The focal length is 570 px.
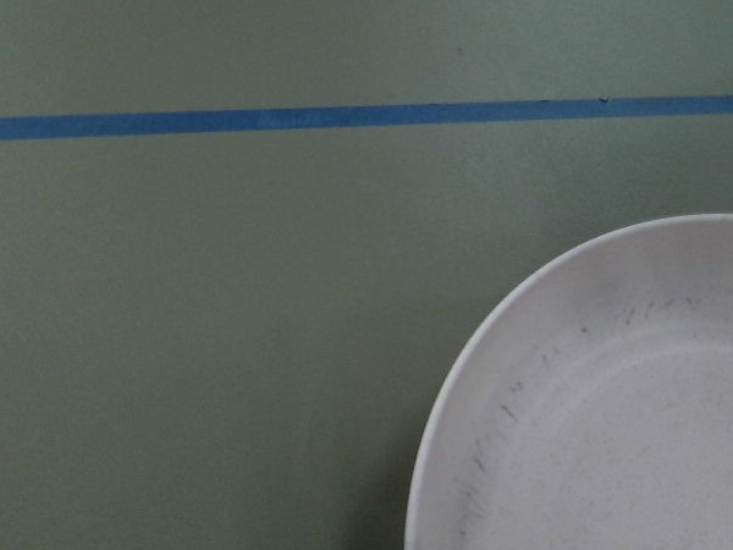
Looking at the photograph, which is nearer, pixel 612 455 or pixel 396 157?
pixel 612 455

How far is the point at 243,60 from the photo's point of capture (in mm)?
234

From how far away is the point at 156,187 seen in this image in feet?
0.68

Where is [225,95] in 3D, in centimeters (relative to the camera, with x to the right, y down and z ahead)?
(-5.6, -7.1, 22.6)

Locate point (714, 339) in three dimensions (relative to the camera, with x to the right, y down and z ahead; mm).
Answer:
(124, 23, 201)

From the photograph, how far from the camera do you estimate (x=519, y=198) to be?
22.5cm

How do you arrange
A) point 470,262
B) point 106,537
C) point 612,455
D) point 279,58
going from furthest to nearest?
point 279,58
point 470,262
point 612,455
point 106,537

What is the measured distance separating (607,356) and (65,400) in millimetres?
176

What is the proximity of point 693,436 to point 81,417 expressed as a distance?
0.20 meters

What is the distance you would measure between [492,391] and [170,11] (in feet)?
0.66

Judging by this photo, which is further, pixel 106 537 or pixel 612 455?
pixel 612 455

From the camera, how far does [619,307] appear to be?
7.53 inches

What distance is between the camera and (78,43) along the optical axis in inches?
8.91

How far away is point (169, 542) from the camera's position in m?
0.16

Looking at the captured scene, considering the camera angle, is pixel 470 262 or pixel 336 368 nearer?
pixel 336 368

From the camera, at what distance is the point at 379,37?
0.25 metres

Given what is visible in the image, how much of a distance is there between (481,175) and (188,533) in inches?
6.43

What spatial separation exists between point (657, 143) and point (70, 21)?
24.9 centimetres

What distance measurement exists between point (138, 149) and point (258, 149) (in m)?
0.04

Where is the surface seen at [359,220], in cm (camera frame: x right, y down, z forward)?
(-0.2, -2.0, 21.2)

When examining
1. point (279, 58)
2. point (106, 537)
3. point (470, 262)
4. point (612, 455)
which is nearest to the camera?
point (106, 537)

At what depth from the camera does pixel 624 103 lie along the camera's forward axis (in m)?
0.25

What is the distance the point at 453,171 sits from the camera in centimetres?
22.6
